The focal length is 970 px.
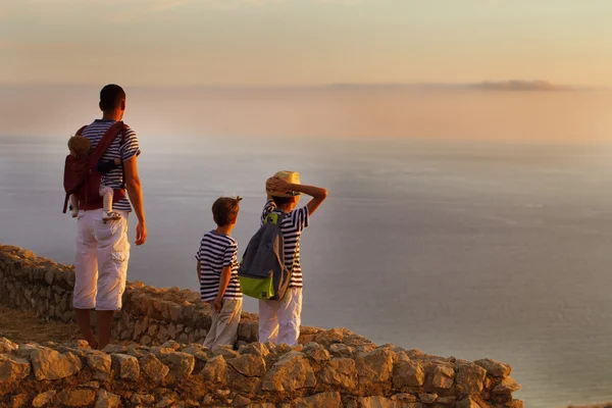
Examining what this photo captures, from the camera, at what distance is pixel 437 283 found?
74.7m

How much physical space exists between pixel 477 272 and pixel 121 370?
241ft

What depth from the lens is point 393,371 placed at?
6051 mm

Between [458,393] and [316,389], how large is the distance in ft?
3.12

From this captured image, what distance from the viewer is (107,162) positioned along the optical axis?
7324mm

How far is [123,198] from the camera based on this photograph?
7445 mm

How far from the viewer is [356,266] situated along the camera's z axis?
78250 millimetres

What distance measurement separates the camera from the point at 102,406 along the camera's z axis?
5539 mm

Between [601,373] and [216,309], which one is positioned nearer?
[216,309]

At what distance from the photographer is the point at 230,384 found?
5.73 m

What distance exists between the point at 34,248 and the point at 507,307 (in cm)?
3282

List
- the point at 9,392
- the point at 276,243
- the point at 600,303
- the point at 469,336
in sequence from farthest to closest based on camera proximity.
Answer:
the point at 600,303 > the point at 469,336 > the point at 276,243 > the point at 9,392

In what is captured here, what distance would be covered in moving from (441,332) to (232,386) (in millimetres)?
52212

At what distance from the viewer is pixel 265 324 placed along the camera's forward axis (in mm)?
6973

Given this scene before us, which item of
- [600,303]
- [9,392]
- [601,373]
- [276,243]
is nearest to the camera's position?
[9,392]

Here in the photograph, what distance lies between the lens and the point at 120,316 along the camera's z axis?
29.9 ft

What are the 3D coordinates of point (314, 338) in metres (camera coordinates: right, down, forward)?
(0.06, 1.00, 7.19)

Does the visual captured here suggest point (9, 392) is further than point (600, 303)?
No

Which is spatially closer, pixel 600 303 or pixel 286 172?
pixel 286 172

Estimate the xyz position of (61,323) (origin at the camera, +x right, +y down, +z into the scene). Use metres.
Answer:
(-2.49, 1.22, 9.89)

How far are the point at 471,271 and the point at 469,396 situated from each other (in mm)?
74571

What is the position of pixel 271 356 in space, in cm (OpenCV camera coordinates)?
(-21, 92, 587)

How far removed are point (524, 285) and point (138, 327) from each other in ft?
226
